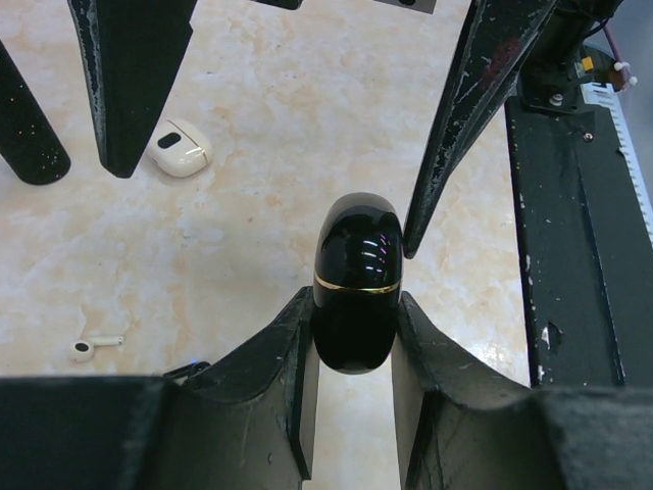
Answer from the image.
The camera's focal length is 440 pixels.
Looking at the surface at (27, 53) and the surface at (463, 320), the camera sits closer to the surface at (463, 320).
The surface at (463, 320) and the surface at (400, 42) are 13.3 inches apart.
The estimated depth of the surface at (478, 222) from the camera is 14.6 inches.
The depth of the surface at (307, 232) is 13.9 inches.
